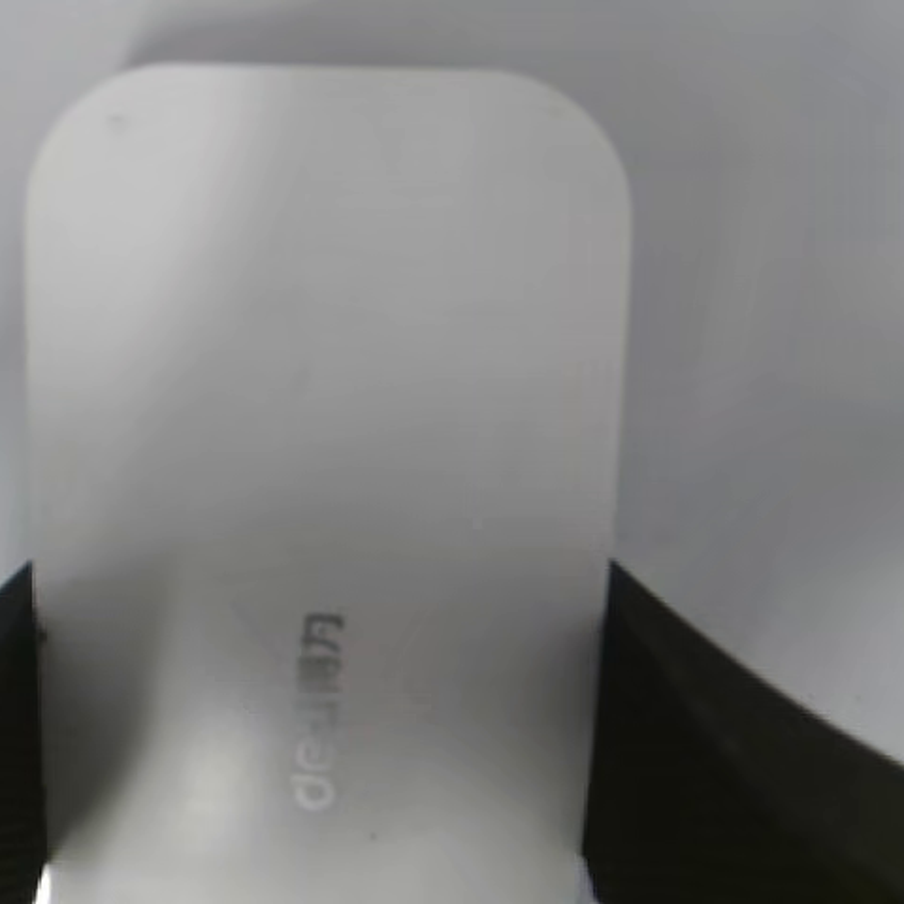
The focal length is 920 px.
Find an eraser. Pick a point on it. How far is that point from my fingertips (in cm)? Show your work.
Where the fingertips would meet: pixel (313, 611), depth: about 12.1 cm
Eraser: pixel (319, 339), depth: about 9.8 cm
Forward = object depth - fingertip depth = 9.8 - 12.1 = -2.3 cm
Right of the fingertips: about 0.1 cm
Down from the fingertips: about -3.4 cm
Straight-line distance = sqrt(forward^2 + right^2 + down^2) = sqrt((-2.3)^2 + 0.1^2 + (-3.4)^2) = 4.1 cm
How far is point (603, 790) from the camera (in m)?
0.101
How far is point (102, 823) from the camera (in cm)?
10.3
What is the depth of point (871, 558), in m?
0.139
